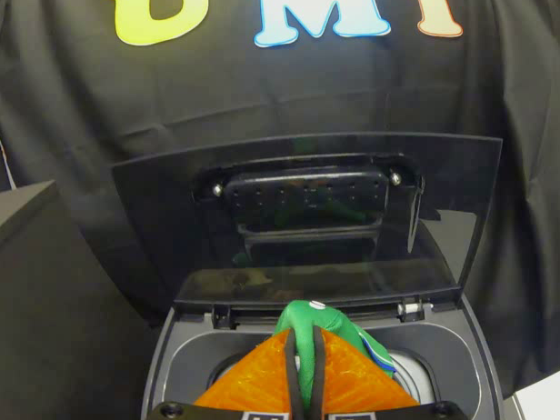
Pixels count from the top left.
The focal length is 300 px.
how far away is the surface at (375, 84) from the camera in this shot 27.8 inches
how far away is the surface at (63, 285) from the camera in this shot 9.7 inches
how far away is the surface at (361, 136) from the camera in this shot 8.6 inches
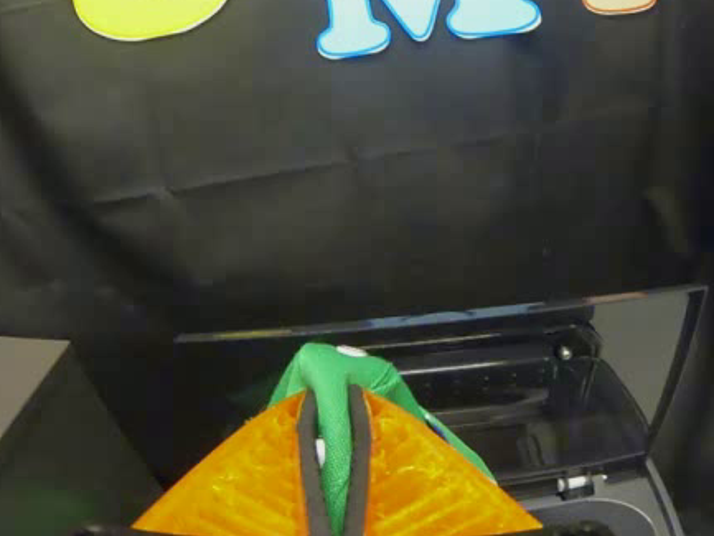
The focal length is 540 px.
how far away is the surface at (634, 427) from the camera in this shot 15.1 inches
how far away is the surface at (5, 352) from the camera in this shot 13.1 inches
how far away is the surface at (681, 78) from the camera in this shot 31.6 inches
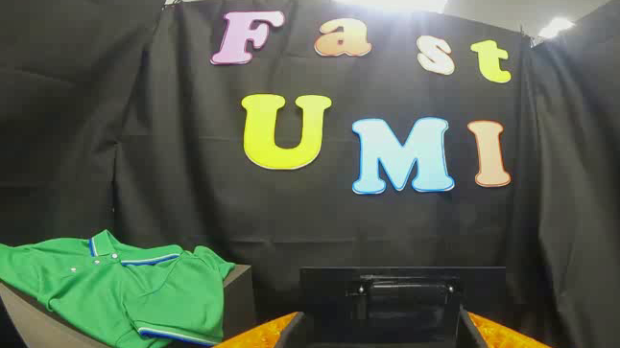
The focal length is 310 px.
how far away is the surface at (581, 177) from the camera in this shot 31.6 inches
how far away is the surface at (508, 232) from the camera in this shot 39.7 inches
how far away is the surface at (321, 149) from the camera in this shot 44.3 inches
